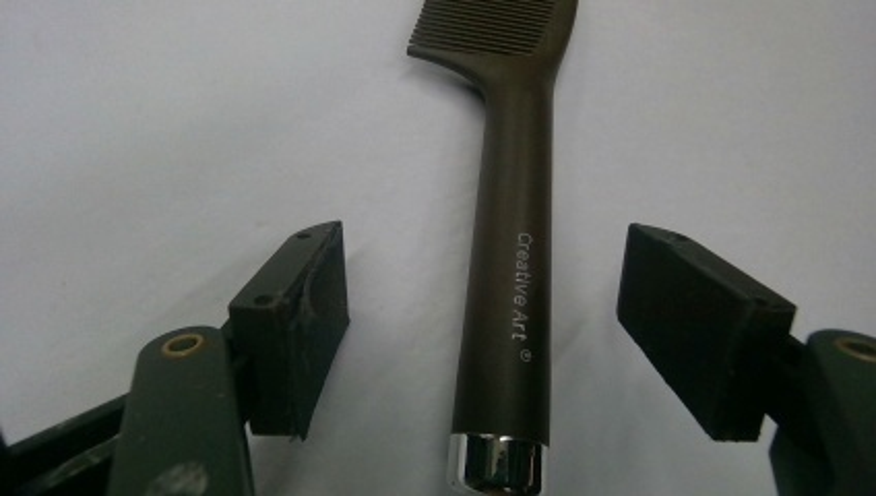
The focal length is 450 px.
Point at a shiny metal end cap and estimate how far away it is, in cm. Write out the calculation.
Location: (496, 463)
Endpoints: (449, 463), (546, 465)
Size in pixels = sqrt((546 - 449)**2 + (465 - 463)**2) = 97 px
Real size ~ 1.9 cm
Depth = focal length * real size / size in pixels = 450 * 1.9 / 97 = 8.8 cm
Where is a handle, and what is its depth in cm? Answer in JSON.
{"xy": [503, 377], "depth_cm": 9.1}
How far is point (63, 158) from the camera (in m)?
0.109
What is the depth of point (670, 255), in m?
0.081
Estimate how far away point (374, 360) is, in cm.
10.3
